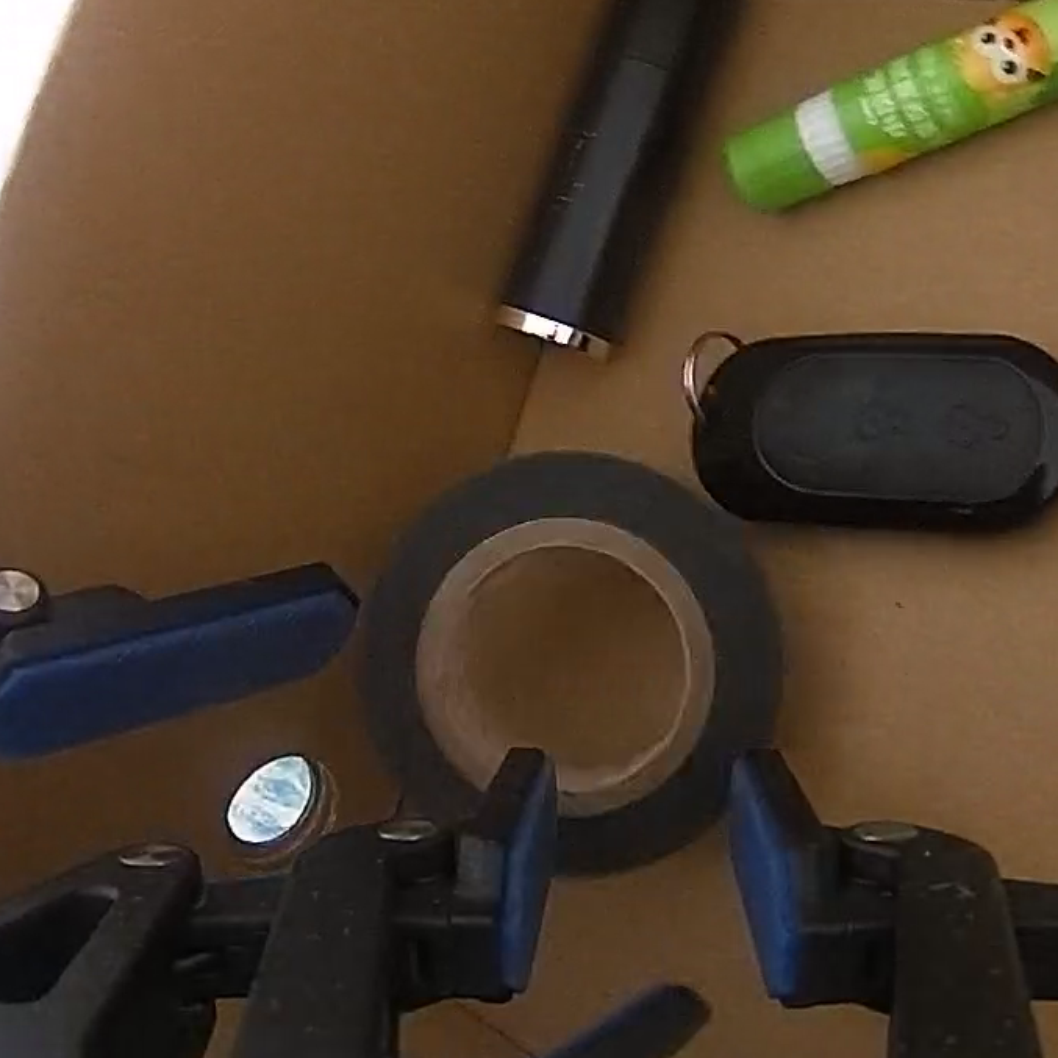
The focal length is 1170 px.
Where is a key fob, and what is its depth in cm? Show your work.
Position in the image: (908, 432)
Edges: (885, 530), (890, 333)
Size in pixels = √((890 - 885)² + (530 - 333)²) = 197 px
True size ≈ 3.0 cm
Depth = focal length · true size / size in pixels = 1170 · 3.0 / 197 = 17.8 cm
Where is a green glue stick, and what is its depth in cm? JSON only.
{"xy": [913, 97], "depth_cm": 17.7}
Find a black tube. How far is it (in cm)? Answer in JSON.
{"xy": [618, 161], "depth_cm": 20.0}
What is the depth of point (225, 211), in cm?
16.0
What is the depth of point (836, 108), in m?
0.185
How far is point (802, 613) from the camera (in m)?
0.190
